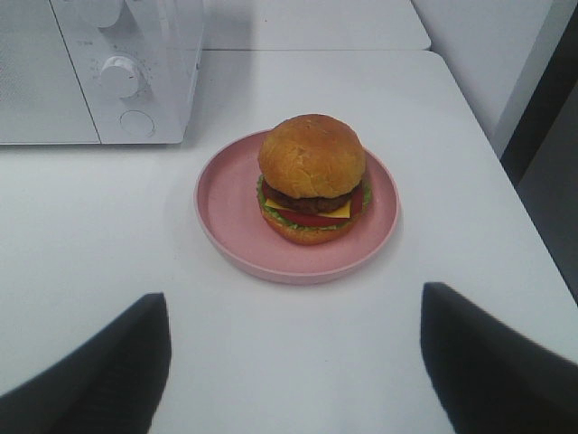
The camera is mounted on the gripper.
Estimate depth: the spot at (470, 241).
I'd say 46.0 centimeters.
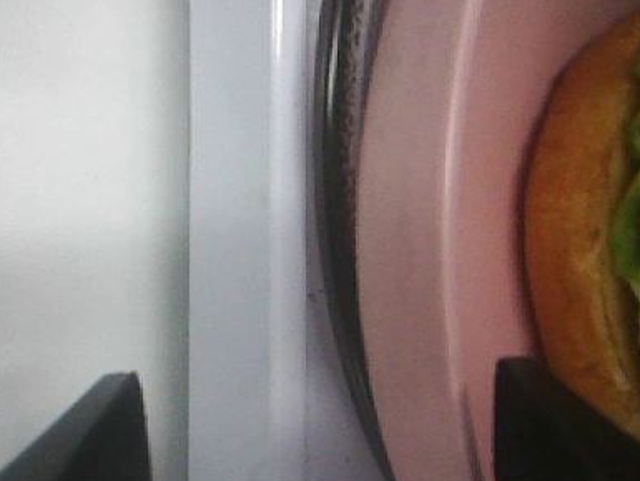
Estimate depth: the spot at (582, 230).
I'd say 16.6 centimeters.
